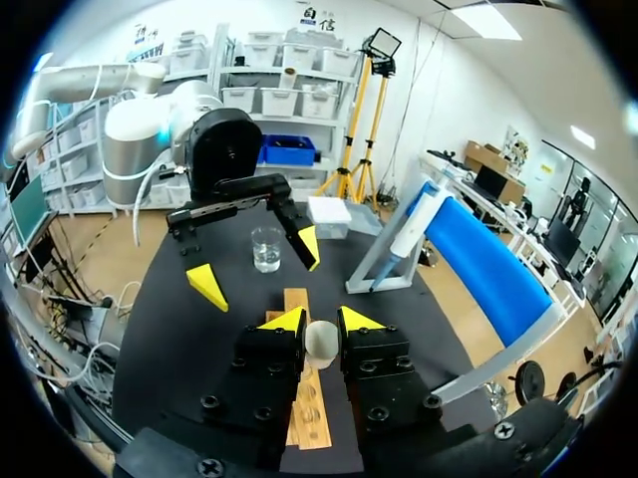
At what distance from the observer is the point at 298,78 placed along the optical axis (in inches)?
61.05

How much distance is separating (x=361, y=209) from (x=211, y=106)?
56.2 cm

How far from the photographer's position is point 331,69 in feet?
4.37

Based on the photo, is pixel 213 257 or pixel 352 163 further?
pixel 352 163

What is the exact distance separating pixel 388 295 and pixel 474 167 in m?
3.16

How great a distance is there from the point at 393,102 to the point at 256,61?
156.8cm

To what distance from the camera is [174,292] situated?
0.35 m

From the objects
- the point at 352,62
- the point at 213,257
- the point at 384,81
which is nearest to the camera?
the point at 213,257

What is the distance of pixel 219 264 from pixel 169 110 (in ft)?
1.14

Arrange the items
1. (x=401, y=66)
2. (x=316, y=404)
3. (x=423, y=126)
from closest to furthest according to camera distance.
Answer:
1. (x=316, y=404)
2. (x=401, y=66)
3. (x=423, y=126)

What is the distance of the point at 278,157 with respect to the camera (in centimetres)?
164.7

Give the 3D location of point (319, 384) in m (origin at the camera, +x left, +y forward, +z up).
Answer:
(0.005, 0.203, -0.181)

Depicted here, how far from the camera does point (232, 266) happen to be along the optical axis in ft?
1.47

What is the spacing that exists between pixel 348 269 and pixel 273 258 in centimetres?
18.1

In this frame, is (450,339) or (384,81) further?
(384,81)

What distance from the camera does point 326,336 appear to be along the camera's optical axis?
0.09 meters

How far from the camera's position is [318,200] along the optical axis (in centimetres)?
62.0

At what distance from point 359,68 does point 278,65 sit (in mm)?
716

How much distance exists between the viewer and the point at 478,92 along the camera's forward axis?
1.97 meters

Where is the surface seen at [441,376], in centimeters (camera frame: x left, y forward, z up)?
(-22.1, 28.0, -27.1)

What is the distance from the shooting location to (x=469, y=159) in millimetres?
2527

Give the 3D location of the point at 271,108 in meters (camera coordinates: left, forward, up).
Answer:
(0.401, 1.388, 0.969)

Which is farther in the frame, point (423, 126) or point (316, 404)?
point (423, 126)
